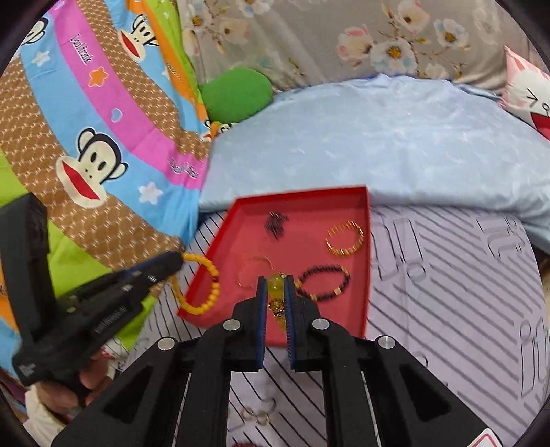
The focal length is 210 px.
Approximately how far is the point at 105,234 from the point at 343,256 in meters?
0.473

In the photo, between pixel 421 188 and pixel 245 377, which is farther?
pixel 421 188

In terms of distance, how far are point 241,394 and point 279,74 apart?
3.802 ft

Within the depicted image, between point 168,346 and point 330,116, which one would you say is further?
point 330,116

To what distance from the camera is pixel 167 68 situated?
20.69 inches

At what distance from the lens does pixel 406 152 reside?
34.2 centimetres

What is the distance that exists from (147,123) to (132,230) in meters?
0.334

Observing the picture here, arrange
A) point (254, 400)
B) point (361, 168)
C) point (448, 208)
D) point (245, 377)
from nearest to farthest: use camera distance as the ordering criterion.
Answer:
point (254, 400)
point (245, 377)
point (448, 208)
point (361, 168)

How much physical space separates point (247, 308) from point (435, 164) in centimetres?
39.7

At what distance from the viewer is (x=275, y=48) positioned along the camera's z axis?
713 mm

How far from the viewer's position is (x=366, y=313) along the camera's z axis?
180mm

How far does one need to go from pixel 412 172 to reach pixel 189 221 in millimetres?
472

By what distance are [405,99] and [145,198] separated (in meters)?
0.858

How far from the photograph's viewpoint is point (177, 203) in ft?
1.586

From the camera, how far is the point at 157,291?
1.248 feet

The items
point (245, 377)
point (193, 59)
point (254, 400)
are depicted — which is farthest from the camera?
point (193, 59)

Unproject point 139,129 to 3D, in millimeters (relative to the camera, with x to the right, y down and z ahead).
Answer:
(-391, -291, 468)

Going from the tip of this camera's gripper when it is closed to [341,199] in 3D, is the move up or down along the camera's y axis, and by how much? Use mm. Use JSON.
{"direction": "up", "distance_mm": 89}

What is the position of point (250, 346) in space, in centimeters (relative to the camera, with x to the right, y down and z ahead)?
(-1.0, 4.4, 7.2)

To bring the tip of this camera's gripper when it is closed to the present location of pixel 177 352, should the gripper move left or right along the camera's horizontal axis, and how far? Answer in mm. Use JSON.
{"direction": "left", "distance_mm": 38}

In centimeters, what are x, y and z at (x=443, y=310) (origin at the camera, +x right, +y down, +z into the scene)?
(19.9, 9.4, 18.2)

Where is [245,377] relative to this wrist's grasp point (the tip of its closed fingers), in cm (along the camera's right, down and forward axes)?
(-3.9, 14.3, 8.8)

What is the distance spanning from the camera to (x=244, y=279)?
0.325 m

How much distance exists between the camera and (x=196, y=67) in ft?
2.362

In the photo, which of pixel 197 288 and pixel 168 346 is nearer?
pixel 168 346

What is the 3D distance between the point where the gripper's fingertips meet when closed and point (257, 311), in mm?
39

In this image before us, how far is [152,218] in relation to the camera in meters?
0.442
